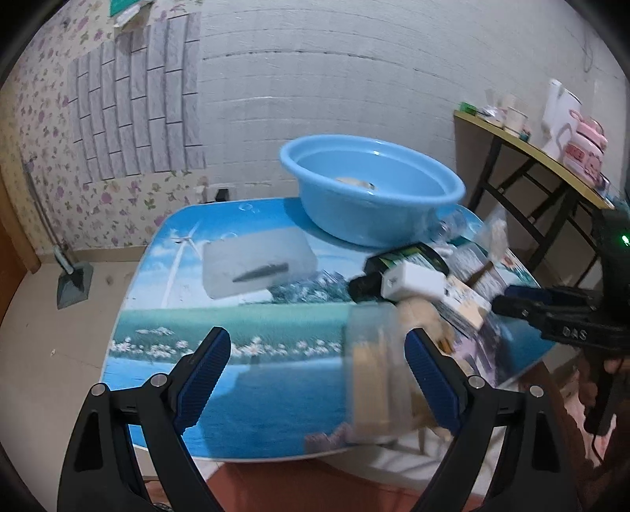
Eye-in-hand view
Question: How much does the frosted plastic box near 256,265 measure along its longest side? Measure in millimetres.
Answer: Approx. 112 millimetres.

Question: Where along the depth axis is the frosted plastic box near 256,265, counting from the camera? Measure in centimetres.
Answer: Approx. 22.3 centimetres.

